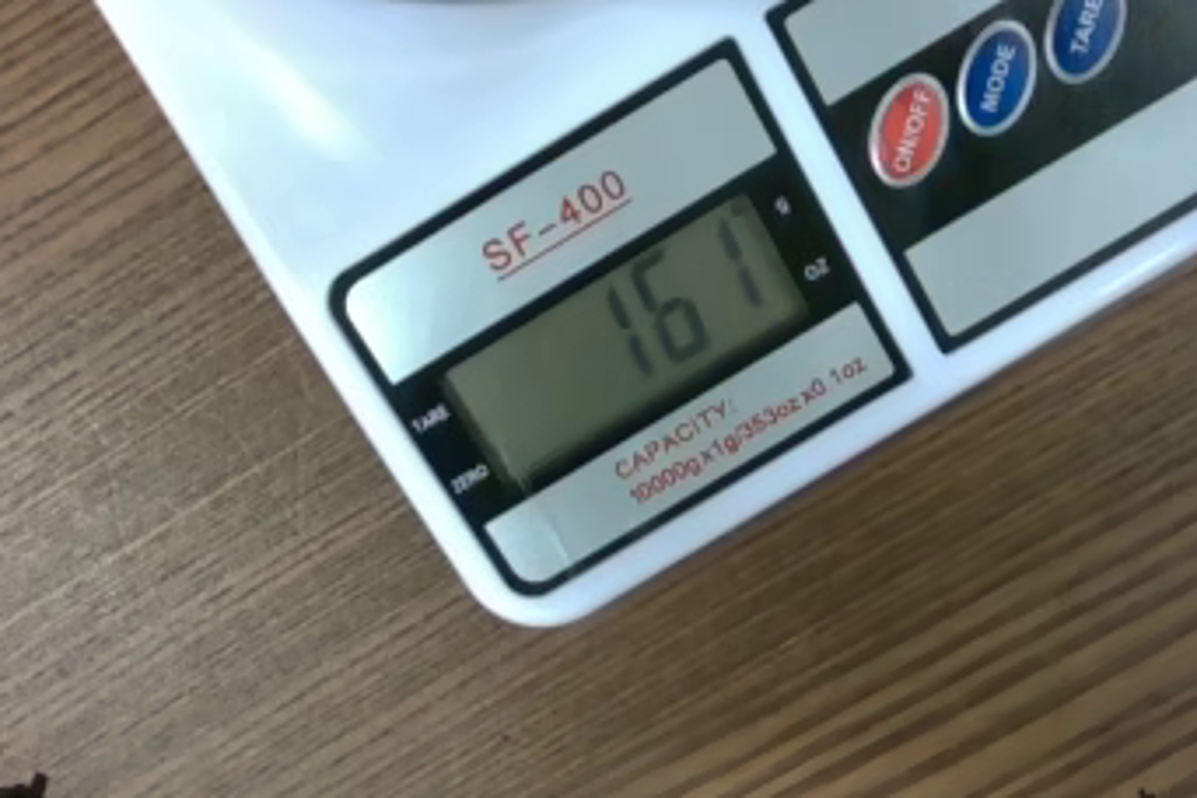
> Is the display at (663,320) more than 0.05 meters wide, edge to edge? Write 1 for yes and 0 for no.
0
